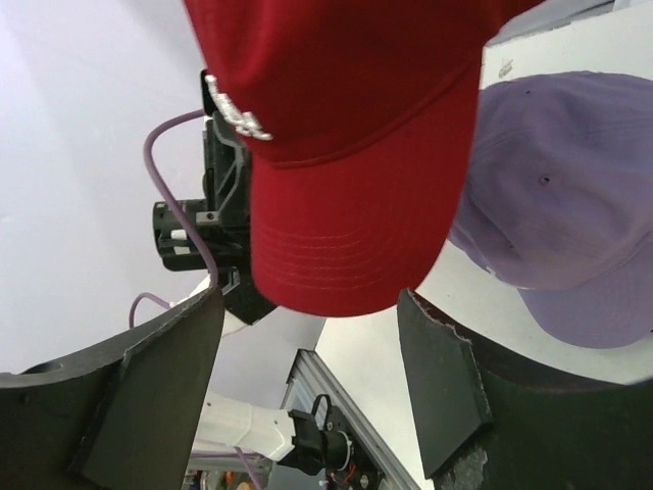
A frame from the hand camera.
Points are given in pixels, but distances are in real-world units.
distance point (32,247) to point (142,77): 381 millimetres
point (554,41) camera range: 589 millimetres
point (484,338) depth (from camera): 96 millimetres
